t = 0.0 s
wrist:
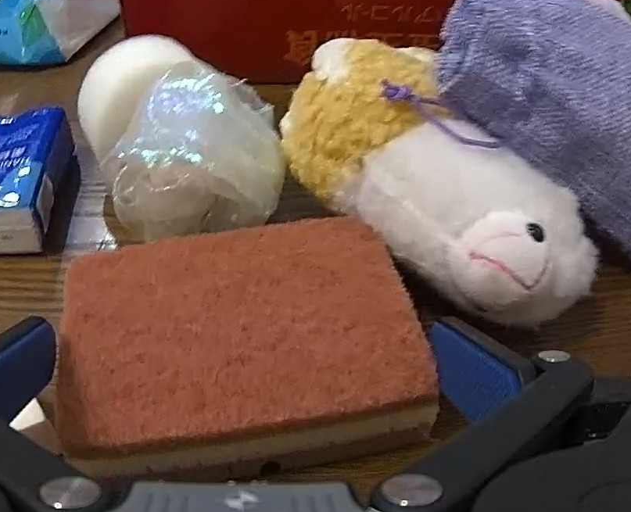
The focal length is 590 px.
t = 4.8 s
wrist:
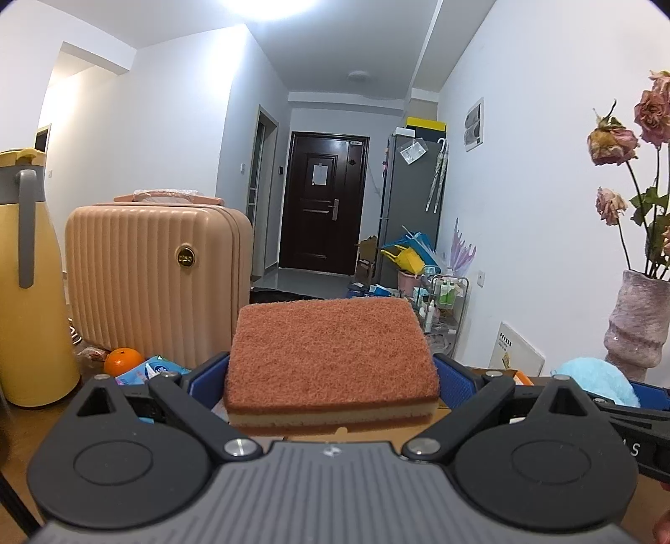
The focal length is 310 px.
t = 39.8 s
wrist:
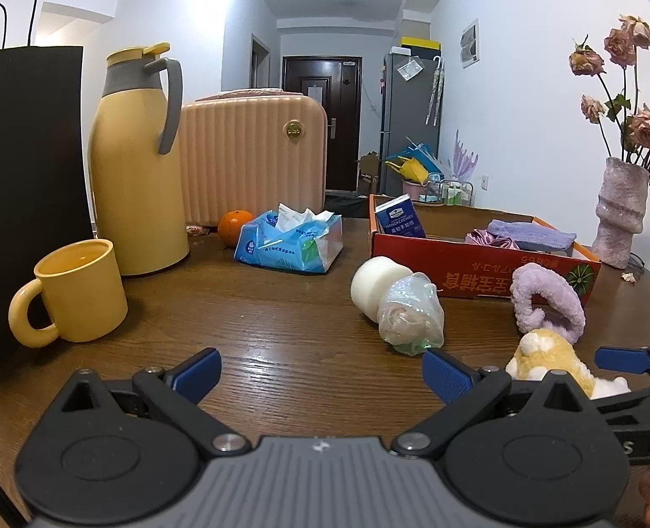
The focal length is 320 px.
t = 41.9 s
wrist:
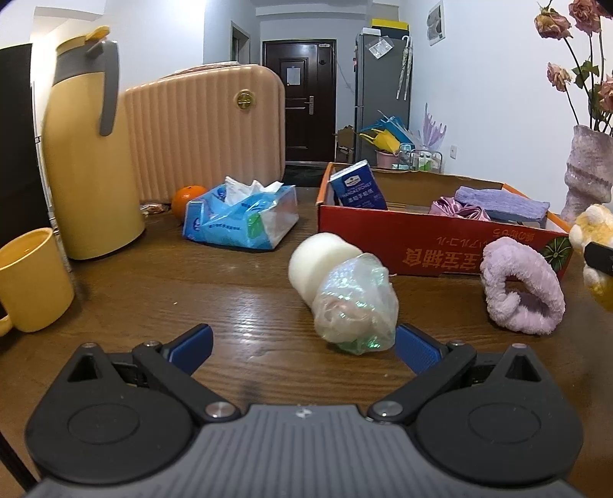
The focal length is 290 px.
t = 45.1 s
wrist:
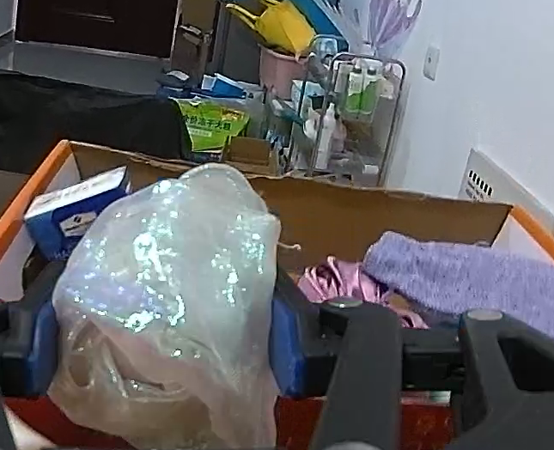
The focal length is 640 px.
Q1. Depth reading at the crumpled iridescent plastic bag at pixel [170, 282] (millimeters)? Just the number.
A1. 119

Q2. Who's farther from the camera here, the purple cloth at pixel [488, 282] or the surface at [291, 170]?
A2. surface at [291, 170]

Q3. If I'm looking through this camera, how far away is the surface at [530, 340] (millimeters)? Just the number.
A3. 96

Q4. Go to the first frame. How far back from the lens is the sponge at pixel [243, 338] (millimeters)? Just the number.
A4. 152

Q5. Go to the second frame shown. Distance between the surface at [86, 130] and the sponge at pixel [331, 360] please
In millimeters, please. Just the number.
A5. 3944

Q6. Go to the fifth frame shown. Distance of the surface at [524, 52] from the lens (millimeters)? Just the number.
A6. 1301

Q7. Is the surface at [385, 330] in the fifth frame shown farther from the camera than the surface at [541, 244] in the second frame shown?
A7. Nope

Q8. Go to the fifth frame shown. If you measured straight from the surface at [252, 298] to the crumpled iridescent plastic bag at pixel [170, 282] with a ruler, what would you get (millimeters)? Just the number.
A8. 16

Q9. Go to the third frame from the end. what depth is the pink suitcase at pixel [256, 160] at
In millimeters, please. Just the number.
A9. 487

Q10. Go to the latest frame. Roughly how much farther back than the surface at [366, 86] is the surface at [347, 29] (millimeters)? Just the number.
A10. 368

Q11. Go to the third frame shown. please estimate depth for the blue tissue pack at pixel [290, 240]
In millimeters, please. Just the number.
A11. 397

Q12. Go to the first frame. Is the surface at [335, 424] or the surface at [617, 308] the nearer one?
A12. surface at [335, 424]

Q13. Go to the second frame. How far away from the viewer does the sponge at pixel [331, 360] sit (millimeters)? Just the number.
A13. 133

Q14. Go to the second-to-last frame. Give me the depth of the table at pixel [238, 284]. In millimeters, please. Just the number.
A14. 275

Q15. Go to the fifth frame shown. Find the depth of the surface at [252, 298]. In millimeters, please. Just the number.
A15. 124

